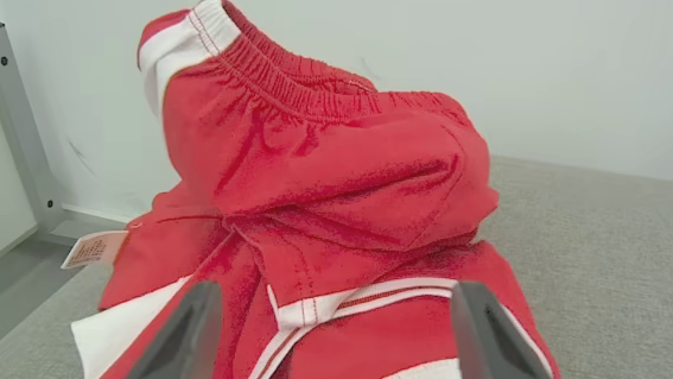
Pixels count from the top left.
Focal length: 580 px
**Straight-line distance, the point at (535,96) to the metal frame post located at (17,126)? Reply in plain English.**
A string stretched from the point at (535,96) to the metal frame post located at (17,126) would measure 65.1 centimeters.

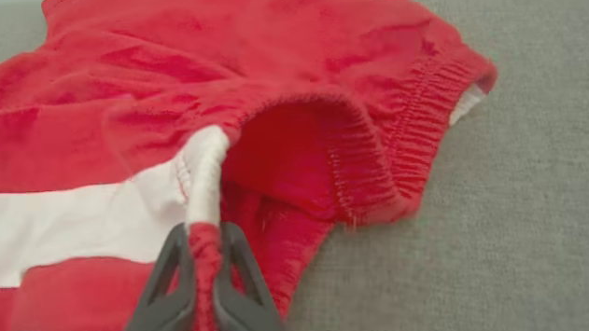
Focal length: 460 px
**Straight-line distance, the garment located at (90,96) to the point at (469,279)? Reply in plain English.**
A string stretched from the garment located at (90,96) to the point at (469,279) would measure 15.2 centimeters.

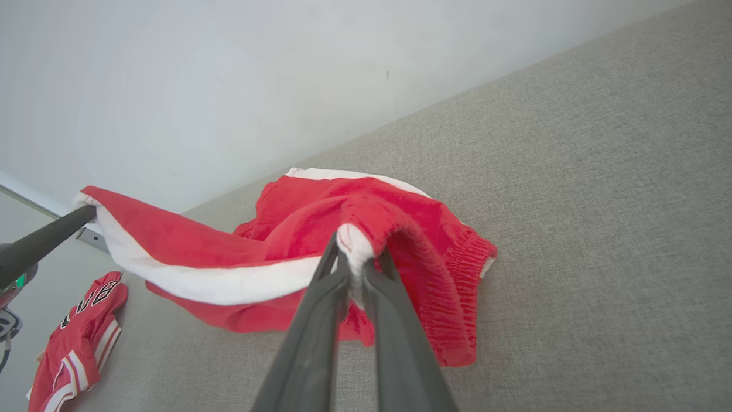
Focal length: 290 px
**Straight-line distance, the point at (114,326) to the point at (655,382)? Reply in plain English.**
A string stretched from the point at (114,326) to the point at (655,382) would measure 52.3 centimeters.

